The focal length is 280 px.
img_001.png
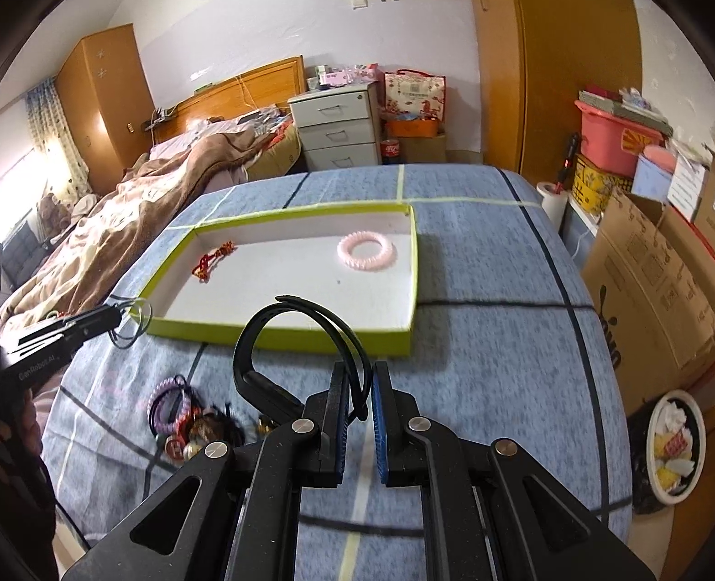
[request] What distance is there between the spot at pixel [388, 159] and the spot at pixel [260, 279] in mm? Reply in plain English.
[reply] It's about 1394 mm.
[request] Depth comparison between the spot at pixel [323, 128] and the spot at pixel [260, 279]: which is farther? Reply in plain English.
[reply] The spot at pixel [323, 128] is further away.
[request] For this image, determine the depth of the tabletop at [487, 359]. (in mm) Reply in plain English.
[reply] 171 mm or so.
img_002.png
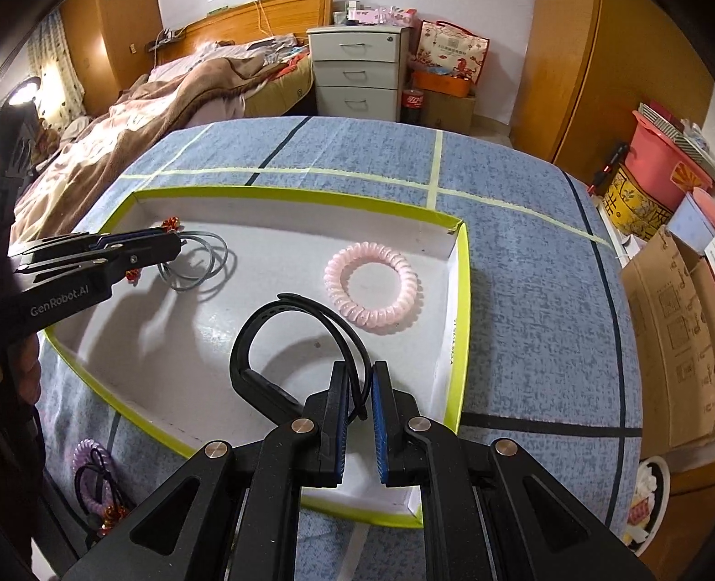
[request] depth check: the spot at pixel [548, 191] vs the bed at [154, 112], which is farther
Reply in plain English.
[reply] The bed at [154, 112] is the farther one.
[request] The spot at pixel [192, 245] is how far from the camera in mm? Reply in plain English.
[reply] About 180 mm.
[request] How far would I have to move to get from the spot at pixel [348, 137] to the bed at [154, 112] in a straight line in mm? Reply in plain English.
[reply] About 952 mm apart.
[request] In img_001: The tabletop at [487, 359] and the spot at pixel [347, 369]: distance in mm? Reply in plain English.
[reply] Around 109 mm, point to point.
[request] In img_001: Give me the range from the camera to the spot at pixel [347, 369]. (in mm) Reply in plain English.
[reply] It's 114 mm away.
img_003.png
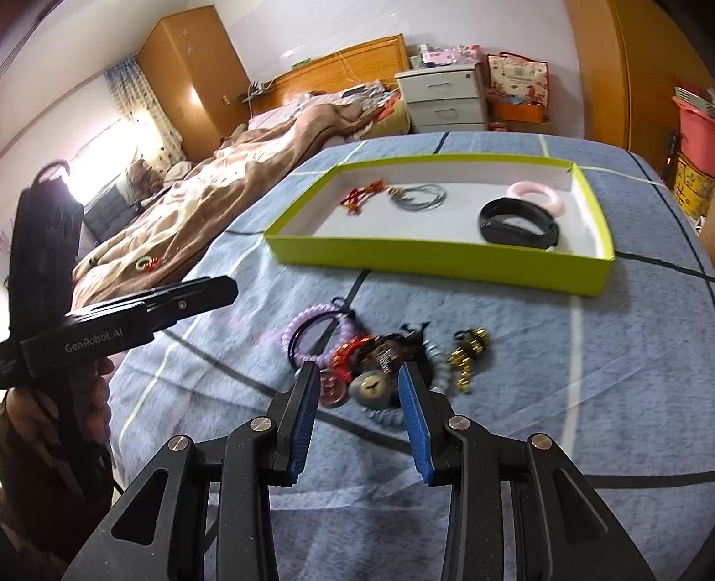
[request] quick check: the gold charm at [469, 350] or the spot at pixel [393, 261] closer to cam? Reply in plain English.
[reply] Should be the gold charm at [469, 350].
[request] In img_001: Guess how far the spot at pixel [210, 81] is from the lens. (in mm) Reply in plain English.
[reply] 1410 mm or so.
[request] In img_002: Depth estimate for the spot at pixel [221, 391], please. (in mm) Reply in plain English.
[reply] About 125 mm.
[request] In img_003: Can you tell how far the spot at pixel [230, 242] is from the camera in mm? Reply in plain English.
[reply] Looks like 333 mm.
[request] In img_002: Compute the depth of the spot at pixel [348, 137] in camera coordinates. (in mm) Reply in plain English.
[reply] Estimated at 253 mm.
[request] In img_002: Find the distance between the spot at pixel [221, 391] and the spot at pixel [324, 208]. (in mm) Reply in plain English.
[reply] Best guess: 119 mm.
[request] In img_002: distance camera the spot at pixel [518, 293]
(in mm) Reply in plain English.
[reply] The camera is 155 mm from the spot at pixel [518, 293].
